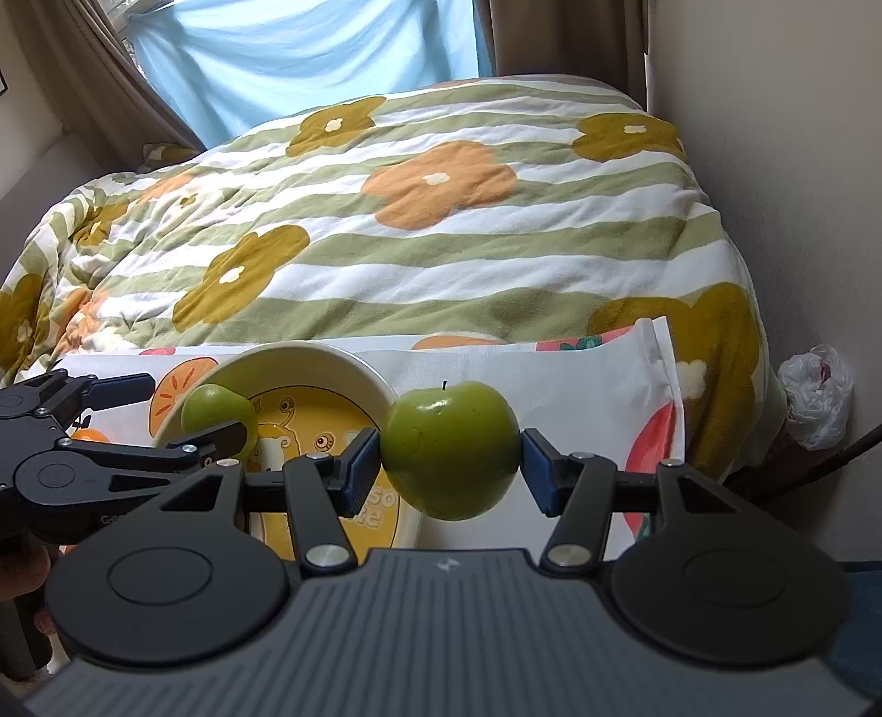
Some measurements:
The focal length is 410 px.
If you flipped this picture across its horizontal axis, on which side of the green apple would the loose fruit at pixel (218, 411) be: right or left?
1: right
2: left
-> 2: left
If the loose fruit at pixel (218, 411) gets towed away from the middle of the image, which side goes first, right or left?
1: left
2: right
-> 1: left
In a camera frame with z pointing forward, is the z-offset from the green apple to the loose fruit at pixel (218, 411) negative or positive?
1: negative
2: positive
-> 2: positive
Is it false that the loose fruit at pixel (218, 411) is closer to the camera than the green apple?
1: no
2: yes
-> 2: yes
